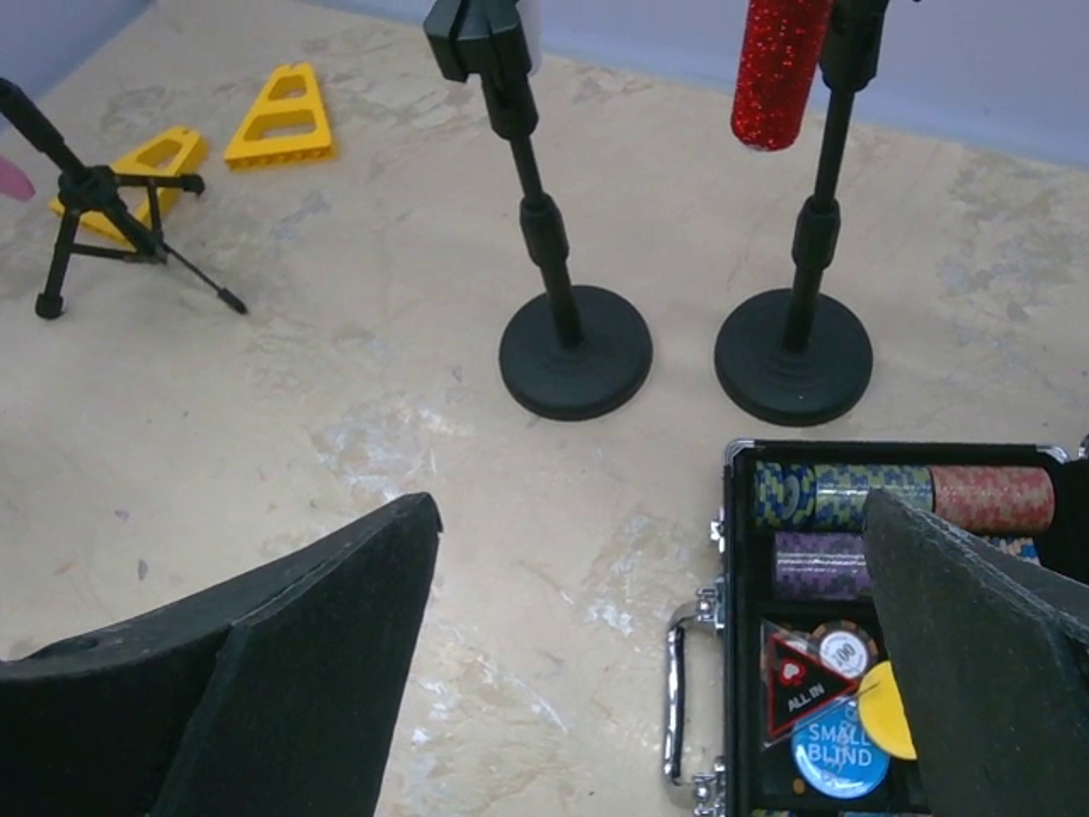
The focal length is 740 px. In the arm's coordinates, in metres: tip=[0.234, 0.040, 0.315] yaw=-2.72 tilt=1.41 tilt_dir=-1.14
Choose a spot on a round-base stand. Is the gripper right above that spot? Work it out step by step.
Round-base stand: pixel (792, 387)
Going straight down, the gripper lands at: (687, 777)
Gap right in the picture ≈ 0.078 m
Gap up in the picture ≈ 0.235 m
Picture right, in the arm's axes = (cos(yaw), sin(yaw)) = (cos(-2.72), sin(-2.72)) = (-0.912, -0.409)
Picture up, in the arm's axes = (-sin(yaw), cos(yaw)) = (0.409, -0.912)
Move = gap right × picture right + gap up × picture up = 0.078 × (-0.912, -0.409) + 0.235 × (0.409, -0.912) = (0.025, -0.246) m
Target = tip + move = (0.234, 0.040) + (0.025, -0.246) = (0.259, -0.206) m
Length of the move = √(0.025² + (-0.246)²) = 0.247 m
Lined up (within 0.02 m)? 0.247 ≥ 0.02, so no
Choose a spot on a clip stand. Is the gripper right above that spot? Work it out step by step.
Clip stand: pixel (577, 349)
Going straight down, the gripper lands at: (687, 777)
Gap right in the picture ≈ -0.068 m
Gap up in the picture ≈ 0.271 m
Picture right, in the arm's axes = (cos(yaw), sin(yaw)) = (cos(-2.72), sin(-2.72)) = (-0.912, -0.409)
Picture up, in the arm's axes = (-sin(yaw), cos(yaw)) = (0.409, -0.912)
Move = gap right × picture right + gap up × picture up = -0.068 × (-0.912, -0.409) + 0.271 × (0.409, -0.912) = (0.173, -0.219) m
Target = tip + move = (0.234, 0.040) + (0.173, -0.219) = (0.407, -0.179) m
Length of the move = √(0.173² + (-0.219)²) = 0.279 m
Lined up (within 0.02 m)? 0.279 ≥ 0.02, so no
